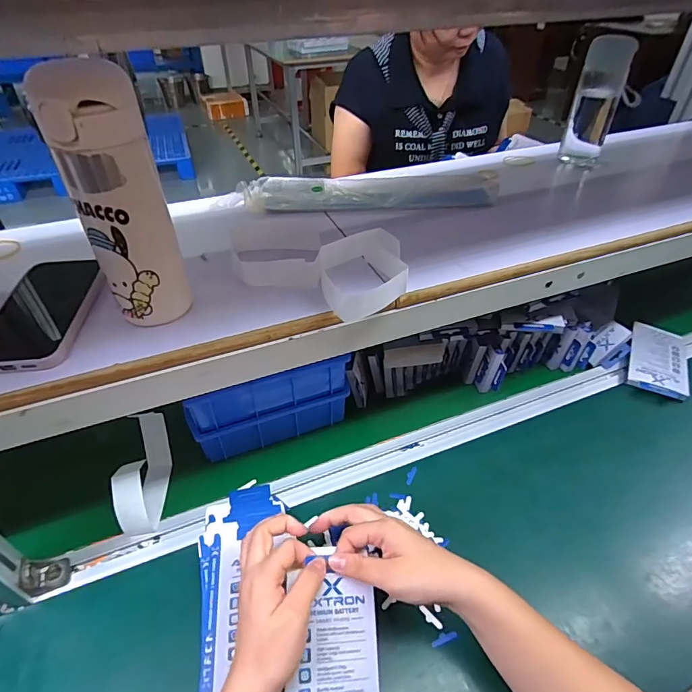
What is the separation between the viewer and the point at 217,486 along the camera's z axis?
56.8cm

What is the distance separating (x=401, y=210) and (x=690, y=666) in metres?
0.550

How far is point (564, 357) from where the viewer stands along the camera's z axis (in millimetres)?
651

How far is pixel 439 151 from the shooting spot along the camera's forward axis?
3.335 ft

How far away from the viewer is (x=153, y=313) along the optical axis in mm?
381

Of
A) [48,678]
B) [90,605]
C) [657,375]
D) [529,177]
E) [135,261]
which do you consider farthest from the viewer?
[529,177]

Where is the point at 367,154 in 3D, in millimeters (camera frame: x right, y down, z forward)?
(51, -446, 1025)

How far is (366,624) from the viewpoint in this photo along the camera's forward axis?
38.1 centimetres

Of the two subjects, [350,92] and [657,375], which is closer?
[657,375]

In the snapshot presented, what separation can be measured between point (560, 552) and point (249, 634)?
0.335 meters

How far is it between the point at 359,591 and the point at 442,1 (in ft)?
1.478

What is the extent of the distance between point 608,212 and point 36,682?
123.6cm

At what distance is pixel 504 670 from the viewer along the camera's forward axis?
36.2 cm

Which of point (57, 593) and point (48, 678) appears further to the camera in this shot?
point (57, 593)

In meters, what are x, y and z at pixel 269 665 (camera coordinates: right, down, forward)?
(-0.058, 0.242, 0.334)

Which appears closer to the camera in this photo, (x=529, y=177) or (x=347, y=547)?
(x=347, y=547)

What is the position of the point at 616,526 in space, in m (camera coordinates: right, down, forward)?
(0.307, 0.205, 0.500)

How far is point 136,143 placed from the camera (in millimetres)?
306

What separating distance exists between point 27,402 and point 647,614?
0.586m

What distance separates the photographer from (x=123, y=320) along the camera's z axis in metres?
0.393

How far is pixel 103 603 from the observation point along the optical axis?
433 millimetres

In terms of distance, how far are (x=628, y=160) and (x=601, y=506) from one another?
0.783m

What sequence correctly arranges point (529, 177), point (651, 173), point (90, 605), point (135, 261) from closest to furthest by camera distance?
point (135, 261), point (90, 605), point (529, 177), point (651, 173)
